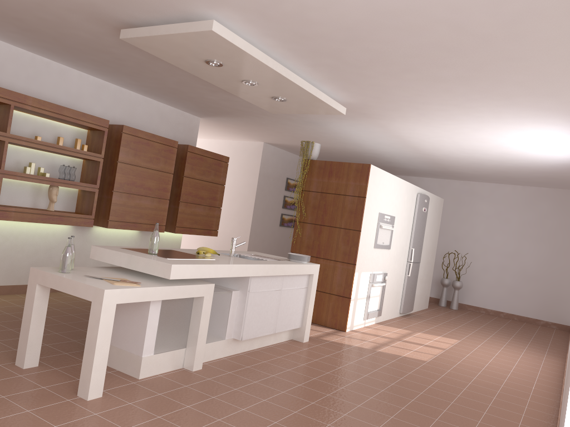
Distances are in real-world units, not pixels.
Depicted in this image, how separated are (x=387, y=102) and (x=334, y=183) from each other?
1.42m

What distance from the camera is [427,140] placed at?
6.46 meters

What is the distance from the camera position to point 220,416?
2.89 meters

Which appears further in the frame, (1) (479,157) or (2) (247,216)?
(2) (247,216)

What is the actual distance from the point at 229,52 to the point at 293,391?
2502mm

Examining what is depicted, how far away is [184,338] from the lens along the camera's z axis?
3.63 metres

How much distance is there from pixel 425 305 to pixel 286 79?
19.5 ft

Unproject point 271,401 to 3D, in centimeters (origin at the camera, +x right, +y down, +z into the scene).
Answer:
(-9, 124, 326)

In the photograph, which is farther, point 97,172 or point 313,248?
point 313,248

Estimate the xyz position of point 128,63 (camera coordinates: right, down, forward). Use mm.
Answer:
(-1544, -1484, 4865)

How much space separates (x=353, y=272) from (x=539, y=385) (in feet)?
7.16

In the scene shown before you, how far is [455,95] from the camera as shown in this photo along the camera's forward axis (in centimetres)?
431

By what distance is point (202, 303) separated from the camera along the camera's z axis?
3.62 metres

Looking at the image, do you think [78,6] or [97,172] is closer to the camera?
[78,6]

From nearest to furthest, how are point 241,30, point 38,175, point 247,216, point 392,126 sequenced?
point 241,30, point 38,175, point 392,126, point 247,216

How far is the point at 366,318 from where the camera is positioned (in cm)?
626

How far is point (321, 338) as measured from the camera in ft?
17.3

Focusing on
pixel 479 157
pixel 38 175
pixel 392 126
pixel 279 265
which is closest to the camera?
pixel 279 265

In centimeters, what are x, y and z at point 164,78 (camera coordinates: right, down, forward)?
(-128, -144, 524)

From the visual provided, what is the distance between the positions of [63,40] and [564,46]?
401 cm

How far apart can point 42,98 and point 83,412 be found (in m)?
3.69

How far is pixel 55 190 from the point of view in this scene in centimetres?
515

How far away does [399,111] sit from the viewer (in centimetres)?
515
